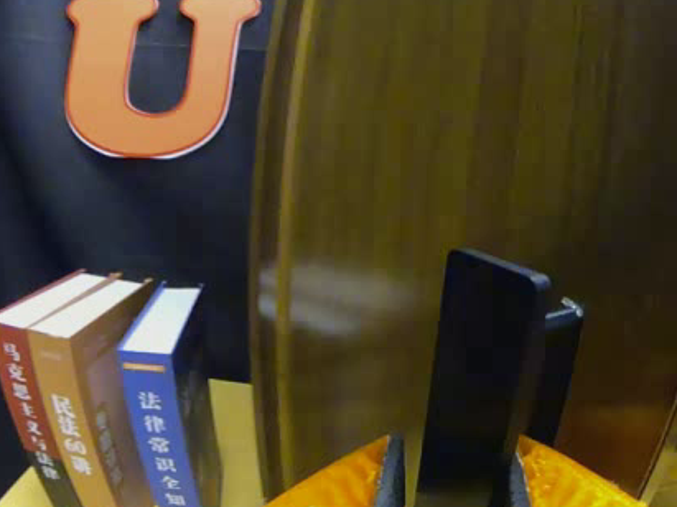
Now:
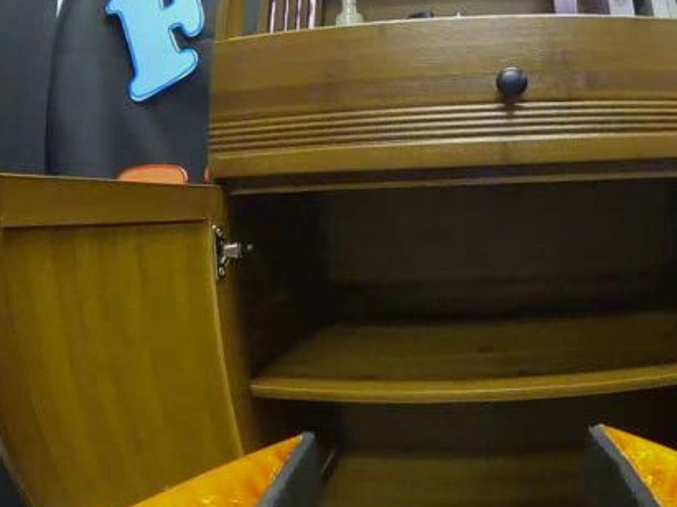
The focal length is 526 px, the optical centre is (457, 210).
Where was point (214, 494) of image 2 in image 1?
on the gripper
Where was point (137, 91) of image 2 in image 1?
out of view
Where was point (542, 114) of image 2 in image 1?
out of view
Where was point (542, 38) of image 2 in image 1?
out of view
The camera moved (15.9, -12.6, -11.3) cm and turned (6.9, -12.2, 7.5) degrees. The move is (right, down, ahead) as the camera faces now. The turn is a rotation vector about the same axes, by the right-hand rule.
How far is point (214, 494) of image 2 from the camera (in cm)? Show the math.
Match in image 1: it moves with the camera, so can't triangulate
Estimated depth ≈ 10.1 cm
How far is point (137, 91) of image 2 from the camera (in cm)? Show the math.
Match in image 1: out of view, so can't triangulate
Estimated depth ≈ 85.1 cm
